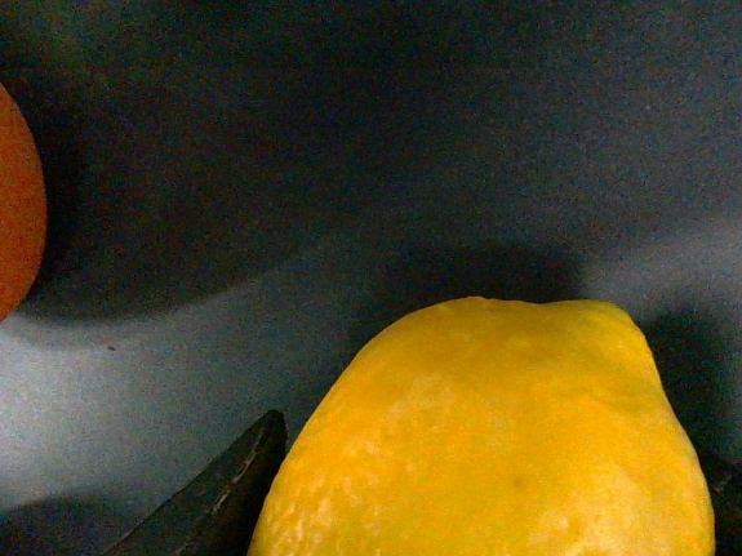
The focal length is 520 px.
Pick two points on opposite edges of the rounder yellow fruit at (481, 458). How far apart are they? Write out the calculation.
True size ≈ 5.5 cm
Endpoints: (287, 458), (696, 458)
Size in the image = 696 - 287 = 409 px
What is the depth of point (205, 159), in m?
0.13
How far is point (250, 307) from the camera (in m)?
0.13
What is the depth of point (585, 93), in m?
0.10
